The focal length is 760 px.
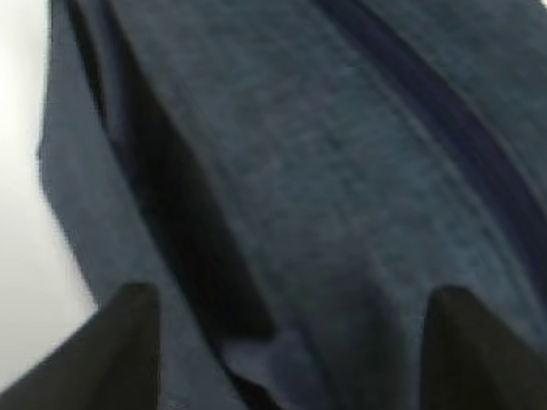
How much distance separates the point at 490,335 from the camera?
101 millimetres

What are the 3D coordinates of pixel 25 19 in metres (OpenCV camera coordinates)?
(-0.139, -0.104, 0.424)

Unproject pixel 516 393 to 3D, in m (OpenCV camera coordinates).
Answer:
(0.027, 0.020, 0.088)

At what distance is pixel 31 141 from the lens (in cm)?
39.7

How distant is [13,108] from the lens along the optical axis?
1.326 feet

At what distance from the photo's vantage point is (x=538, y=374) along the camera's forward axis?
0.092 metres

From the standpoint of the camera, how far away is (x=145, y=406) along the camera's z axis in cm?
11.3

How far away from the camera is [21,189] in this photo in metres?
0.388

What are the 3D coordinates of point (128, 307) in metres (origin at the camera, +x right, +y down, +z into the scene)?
(-0.020, 0.014, 0.106)

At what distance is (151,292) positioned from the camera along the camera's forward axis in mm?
112

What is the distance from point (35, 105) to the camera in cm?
40.5

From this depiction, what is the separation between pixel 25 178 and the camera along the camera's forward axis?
0.390m
